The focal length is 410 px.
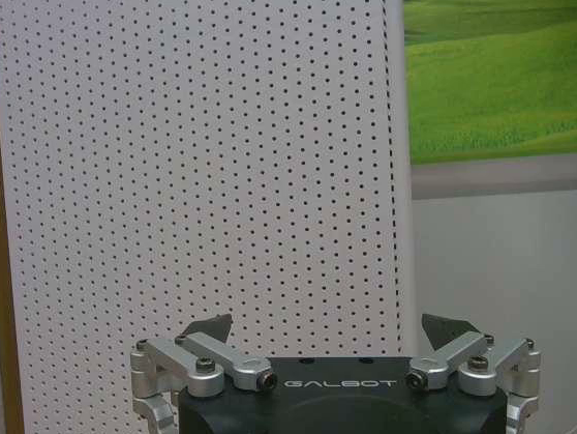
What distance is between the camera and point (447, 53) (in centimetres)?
97.7

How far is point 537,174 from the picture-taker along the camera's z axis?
3.093 feet

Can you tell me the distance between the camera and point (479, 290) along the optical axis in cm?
97.6

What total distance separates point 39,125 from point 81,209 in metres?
0.128

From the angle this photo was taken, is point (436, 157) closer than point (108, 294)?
No

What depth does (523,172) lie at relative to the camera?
949 mm

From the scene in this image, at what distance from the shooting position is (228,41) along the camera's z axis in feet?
1.700

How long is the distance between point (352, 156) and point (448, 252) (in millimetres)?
610

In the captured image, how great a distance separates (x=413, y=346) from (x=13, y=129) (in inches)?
23.91

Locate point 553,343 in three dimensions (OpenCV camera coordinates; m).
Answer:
(0.639, 0.304, 0.944)

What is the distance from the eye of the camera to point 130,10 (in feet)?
1.773

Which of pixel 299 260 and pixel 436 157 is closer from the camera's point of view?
pixel 299 260

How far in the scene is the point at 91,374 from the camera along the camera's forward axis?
561 millimetres

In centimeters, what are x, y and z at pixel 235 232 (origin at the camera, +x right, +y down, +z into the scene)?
(-6.7, 2.0, 52.1)

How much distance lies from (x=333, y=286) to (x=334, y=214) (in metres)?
0.088

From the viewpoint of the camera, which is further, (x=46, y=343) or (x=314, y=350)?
(x=46, y=343)

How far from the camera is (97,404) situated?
0.560 m

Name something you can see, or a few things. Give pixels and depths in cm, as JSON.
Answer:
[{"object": "white perforated panel", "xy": [203, 161], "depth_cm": 52.6}]
